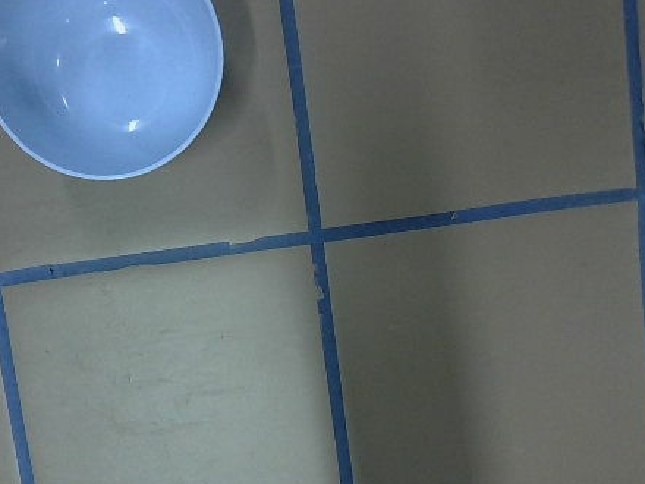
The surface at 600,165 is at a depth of 507 millimeters.
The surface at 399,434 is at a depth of 519 millimeters.
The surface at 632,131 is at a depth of 506 millimeters.
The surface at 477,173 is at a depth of 504 millimeters.
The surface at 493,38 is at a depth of 494 millimeters.
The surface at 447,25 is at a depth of 493 millimeters.
